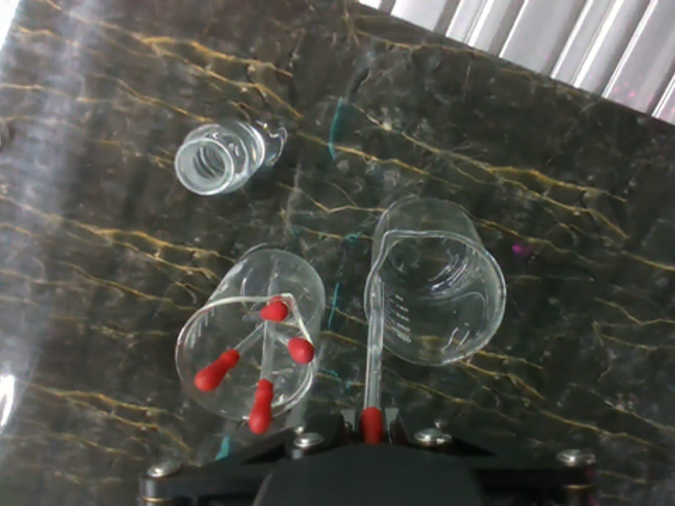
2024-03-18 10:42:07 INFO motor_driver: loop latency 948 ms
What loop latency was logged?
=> The logged loop latency was 948 ms.
Camera distance of the counter at pixel (x=658, y=323)?
=> ~47.4cm
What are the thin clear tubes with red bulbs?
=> They are droppers.
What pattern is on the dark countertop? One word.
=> Veined
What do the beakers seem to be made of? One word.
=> Glass
Straight-line distance, point (x=391, y=361) to the counter at pixel (x=658, y=323)?
=> ~20.8cm
From where this photo was taken, how far away is point (x=220, y=245)?
=> ~48.3cm
